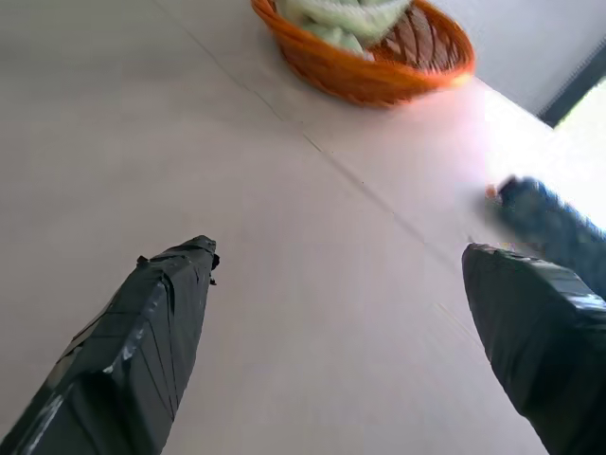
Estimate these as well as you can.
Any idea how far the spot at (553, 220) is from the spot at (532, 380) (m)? 0.331 m.
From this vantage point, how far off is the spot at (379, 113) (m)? 0.438 m.
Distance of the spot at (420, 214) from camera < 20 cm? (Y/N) N.
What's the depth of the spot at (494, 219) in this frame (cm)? 37.5 cm.
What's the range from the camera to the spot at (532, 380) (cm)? 7.0 cm.
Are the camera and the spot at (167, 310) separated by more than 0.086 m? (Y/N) N.
